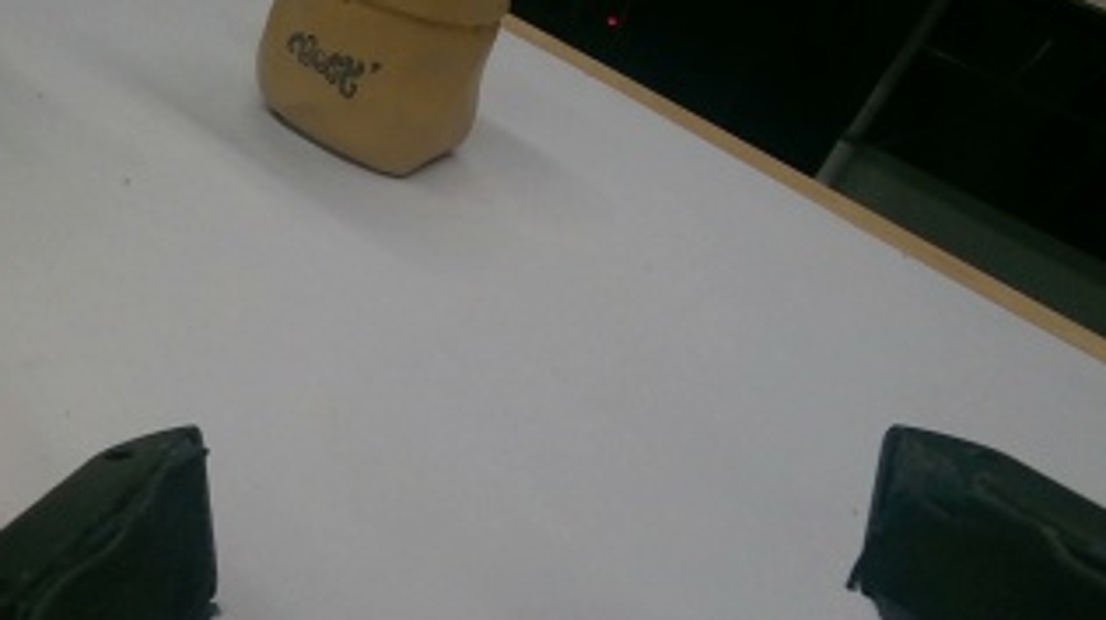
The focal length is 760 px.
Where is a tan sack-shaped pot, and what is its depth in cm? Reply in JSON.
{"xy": [369, 50], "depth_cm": 25.6}
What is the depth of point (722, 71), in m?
1.610
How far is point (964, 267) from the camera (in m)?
0.443
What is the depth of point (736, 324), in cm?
28.1
